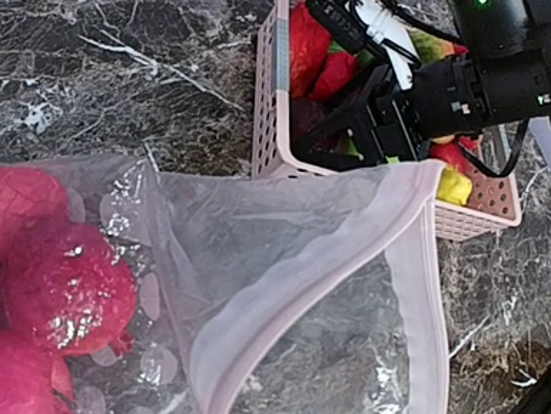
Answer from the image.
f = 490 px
> How far off is the spot at pixel 0,66 from whoever took this picture, in centimeters?
35.8
> Tell me how much more distant the spot at pixel 122,159 is than the spot at pixel 480,118. (Unit: centimeters)
5.9
> What's the depth to the spot at pixel 279,47, in centimeters?
39.9
